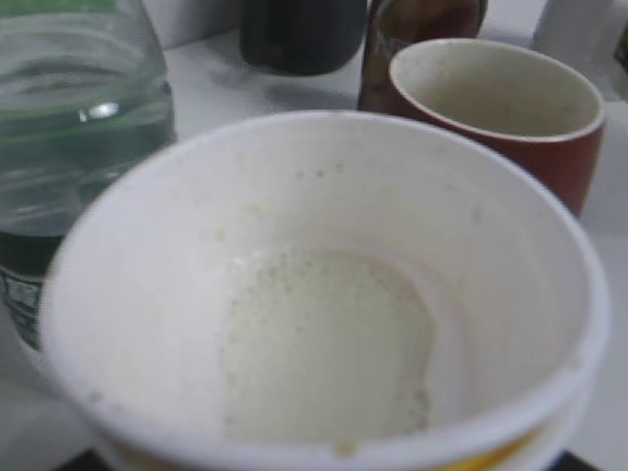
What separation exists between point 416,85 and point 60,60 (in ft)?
0.472

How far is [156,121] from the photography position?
0.139m

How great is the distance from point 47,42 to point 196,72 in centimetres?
25.5

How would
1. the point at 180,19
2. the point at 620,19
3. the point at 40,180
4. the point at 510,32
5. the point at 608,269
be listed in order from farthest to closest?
the point at 510,32
the point at 180,19
the point at 620,19
the point at 608,269
the point at 40,180

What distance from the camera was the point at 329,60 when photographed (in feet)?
1.227

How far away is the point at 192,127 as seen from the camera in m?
0.316

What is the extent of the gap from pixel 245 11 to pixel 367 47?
0.305 feet

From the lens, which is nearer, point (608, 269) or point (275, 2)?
point (608, 269)

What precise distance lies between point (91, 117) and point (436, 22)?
0.200 meters

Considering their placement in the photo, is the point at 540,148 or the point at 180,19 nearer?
the point at 540,148

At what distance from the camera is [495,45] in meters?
0.224

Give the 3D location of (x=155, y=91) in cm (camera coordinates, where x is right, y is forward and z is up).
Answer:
(-4.1, 14.0, 3.8)

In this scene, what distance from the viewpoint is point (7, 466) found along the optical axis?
163mm

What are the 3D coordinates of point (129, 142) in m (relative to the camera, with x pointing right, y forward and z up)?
(-0.045, 0.131, 0.023)

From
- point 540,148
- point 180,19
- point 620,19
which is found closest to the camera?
point 540,148

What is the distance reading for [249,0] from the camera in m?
0.333

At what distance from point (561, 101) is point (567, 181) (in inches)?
1.86

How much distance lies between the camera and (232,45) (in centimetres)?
40.9

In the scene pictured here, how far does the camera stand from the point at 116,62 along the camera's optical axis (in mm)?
128

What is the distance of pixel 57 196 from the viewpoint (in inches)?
5.02

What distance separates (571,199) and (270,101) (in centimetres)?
21.0

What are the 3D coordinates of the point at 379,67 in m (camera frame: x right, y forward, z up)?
(0.035, 0.284, 0.089)

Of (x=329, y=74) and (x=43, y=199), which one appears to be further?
(x=329, y=74)
